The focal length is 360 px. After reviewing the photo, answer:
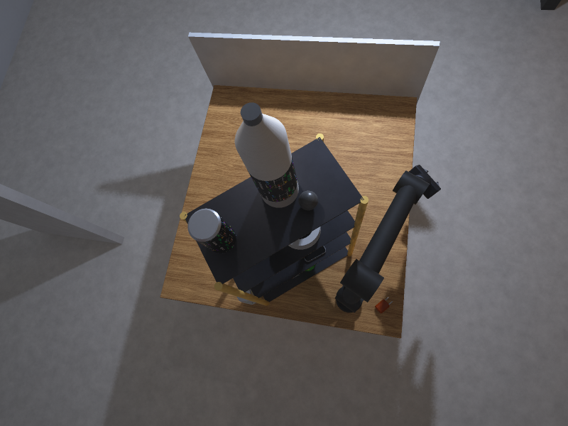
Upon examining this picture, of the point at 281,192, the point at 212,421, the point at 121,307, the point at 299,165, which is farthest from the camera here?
the point at 121,307

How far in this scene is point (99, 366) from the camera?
2.068m

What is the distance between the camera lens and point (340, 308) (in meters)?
1.275

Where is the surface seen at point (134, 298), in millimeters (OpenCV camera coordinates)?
(-911, 521, 2165)

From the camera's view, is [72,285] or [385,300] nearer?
[385,300]

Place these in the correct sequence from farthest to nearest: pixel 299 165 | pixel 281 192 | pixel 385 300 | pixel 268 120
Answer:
pixel 385 300, pixel 299 165, pixel 281 192, pixel 268 120

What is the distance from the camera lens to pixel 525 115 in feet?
7.246

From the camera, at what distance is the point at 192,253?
56.70 inches

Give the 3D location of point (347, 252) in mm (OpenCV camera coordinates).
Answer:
(243, 151, 1359)

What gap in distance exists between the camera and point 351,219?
0.977 metres

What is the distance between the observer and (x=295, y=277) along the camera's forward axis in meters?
1.354

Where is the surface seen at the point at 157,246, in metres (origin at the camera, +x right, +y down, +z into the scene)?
(-0.802, 0.213, 2.248)

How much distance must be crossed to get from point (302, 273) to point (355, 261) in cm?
51.7

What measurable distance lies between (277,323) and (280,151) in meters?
1.614

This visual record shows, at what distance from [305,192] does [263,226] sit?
122 millimetres

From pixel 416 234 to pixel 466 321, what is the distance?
1.736 feet

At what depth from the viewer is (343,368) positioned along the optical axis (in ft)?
6.247

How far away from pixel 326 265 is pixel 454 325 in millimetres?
1009

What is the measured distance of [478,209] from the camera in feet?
6.792

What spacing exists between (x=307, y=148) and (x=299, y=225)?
0.187 meters

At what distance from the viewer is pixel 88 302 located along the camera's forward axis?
2.193 m

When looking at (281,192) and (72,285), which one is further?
(72,285)

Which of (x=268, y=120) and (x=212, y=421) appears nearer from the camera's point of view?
(x=268, y=120)
